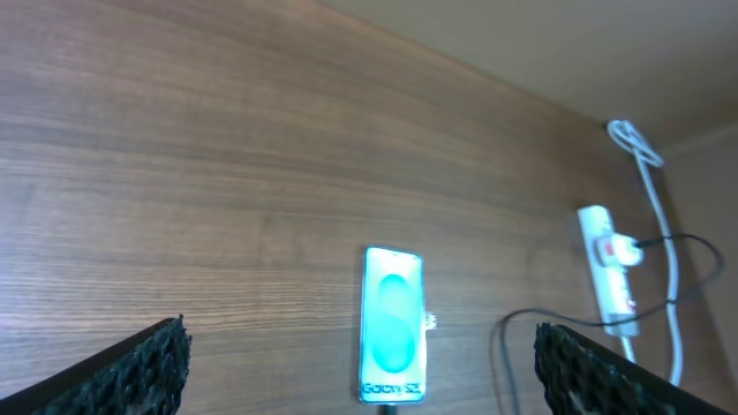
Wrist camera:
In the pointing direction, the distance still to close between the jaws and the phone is 219 millimetres.
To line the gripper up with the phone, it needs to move 24 millimetres to the right.
